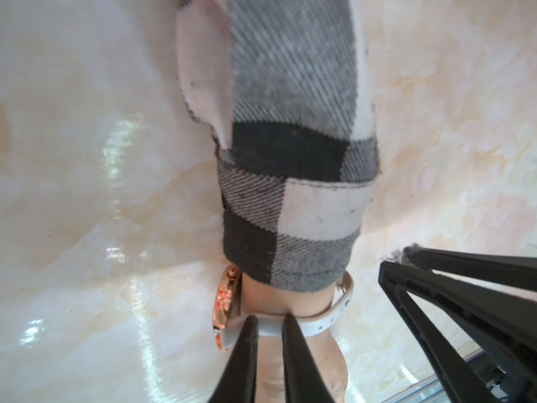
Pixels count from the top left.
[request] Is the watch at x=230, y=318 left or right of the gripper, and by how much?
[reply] My estimate is 1.9 centimetres to the left.
